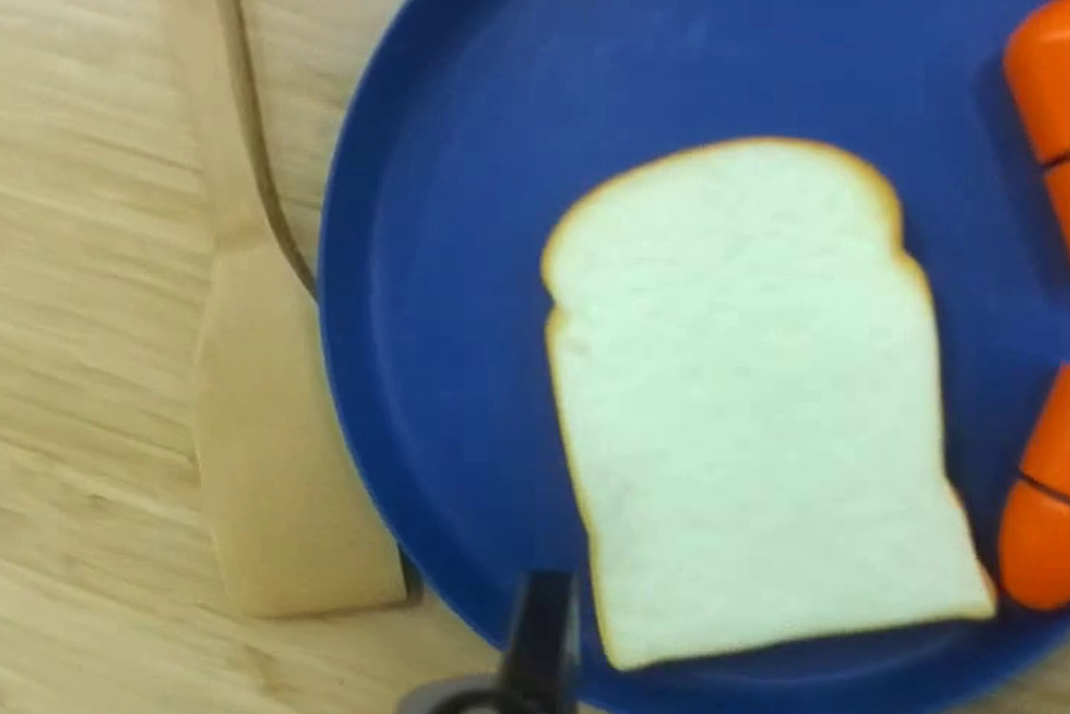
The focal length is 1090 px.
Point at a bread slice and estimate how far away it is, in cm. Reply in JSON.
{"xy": [768, 413], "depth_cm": 28.8}
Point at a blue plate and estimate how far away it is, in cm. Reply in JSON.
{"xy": [678, 29], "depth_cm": 29.7}
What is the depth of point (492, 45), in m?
0.308
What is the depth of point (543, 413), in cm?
32.6
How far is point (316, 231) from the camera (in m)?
0.333
